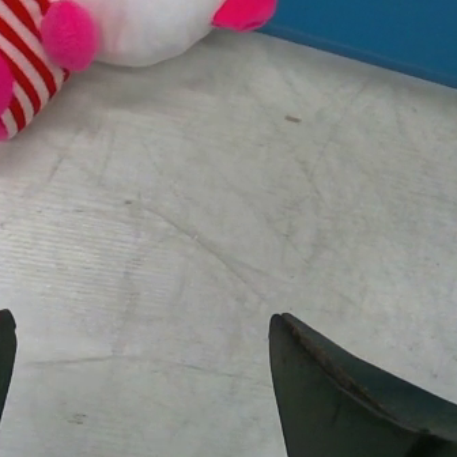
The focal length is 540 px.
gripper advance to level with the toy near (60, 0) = 16.2 cm
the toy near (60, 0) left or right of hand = left
